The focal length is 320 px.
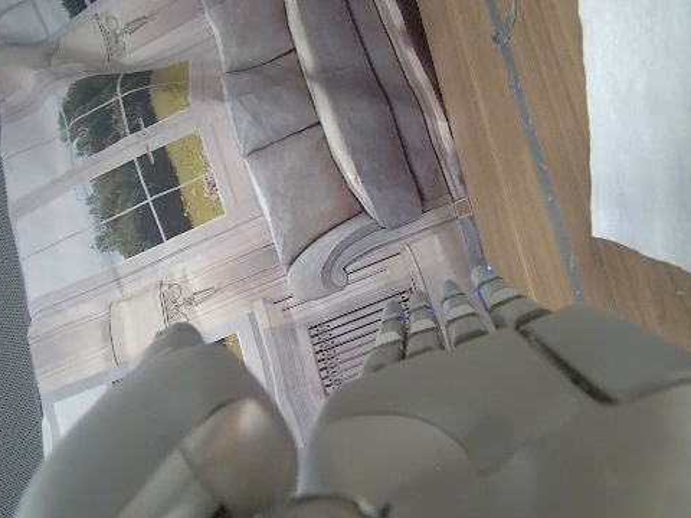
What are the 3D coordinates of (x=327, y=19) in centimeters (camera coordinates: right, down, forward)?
(-3.1, -41.4, 62.1)

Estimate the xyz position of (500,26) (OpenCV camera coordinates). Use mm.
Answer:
(132, -181, 267)

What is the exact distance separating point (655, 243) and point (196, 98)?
673 millimetres

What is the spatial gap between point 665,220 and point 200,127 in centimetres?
64.5

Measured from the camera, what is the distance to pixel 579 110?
18.9 centimetres

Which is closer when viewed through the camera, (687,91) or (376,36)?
(687,91)

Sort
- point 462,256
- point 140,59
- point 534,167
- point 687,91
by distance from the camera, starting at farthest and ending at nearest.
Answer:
point 140,59 > point 462,256 > point 534,167 > point 687,91

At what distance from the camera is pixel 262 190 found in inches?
22.59

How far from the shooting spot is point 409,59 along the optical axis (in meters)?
0.57

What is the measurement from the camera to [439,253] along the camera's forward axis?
0.52m

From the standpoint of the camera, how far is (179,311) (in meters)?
0.59

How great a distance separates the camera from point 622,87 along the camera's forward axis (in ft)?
0.49

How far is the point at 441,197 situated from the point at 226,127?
392 mm

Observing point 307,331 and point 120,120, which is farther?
point 120,120

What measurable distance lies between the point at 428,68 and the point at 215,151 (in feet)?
1.30

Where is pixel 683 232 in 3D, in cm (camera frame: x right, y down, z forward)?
(15.2, -1.1, 13.3)

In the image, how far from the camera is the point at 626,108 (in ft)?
0.49

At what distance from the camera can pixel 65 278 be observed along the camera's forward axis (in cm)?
63.6

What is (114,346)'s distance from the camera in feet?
1.99

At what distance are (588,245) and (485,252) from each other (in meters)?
0.27

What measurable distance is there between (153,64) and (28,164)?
301mm

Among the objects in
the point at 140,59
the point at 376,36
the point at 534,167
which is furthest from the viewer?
the point at 140,59
